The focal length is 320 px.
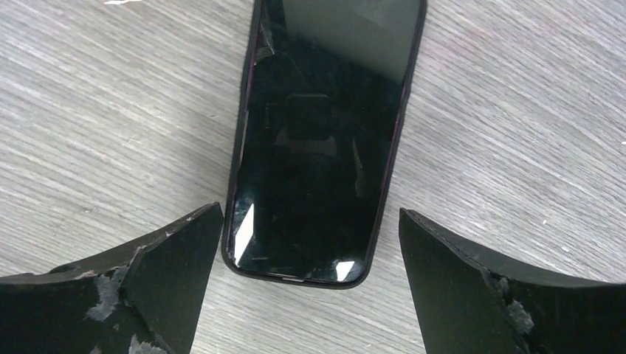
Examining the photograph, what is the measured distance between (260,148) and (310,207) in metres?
0.038

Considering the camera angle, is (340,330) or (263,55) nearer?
(263,55)

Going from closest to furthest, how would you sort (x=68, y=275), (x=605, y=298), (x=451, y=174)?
(x=605, y=298), (x=68, y=275), (x=451, y=174)

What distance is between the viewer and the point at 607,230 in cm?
17.9

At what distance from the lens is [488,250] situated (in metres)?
0.094

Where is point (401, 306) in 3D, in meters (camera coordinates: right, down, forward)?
(0.049, 0.073, 0.180)

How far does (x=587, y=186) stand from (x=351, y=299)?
0.144 meters

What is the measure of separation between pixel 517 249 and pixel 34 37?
10.46 inches

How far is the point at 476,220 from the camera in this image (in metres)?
0.173

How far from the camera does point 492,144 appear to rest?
16.6 cm

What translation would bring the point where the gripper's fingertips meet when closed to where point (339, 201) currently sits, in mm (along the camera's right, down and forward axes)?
(15, -5, 12)

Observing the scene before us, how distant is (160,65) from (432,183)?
14.7 centimetres

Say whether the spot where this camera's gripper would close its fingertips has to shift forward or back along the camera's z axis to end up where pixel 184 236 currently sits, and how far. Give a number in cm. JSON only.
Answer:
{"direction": "back", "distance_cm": 3.9}

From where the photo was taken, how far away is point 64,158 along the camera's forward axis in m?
0.154

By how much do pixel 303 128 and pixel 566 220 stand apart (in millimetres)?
155

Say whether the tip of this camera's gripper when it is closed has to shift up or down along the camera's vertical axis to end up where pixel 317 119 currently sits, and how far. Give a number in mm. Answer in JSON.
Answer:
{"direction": "up", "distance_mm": 45}

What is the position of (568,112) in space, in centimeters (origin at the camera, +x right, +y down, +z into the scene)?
(13.3, -3.4, 16.5)

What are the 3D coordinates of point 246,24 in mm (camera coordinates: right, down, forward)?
(-32, -72, 148)

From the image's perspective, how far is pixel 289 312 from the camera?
0.579ft

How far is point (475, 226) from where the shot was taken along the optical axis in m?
0.174

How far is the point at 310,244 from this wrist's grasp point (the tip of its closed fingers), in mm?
23

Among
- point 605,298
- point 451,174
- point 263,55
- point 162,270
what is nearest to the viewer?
point 605,298

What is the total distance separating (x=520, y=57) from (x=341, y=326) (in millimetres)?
171

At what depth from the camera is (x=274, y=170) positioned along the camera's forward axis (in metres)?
0.157

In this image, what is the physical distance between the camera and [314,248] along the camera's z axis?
0.165 m

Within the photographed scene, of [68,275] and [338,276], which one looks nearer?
[68,275]

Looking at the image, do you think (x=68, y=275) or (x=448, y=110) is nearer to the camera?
(x=68, y=275)
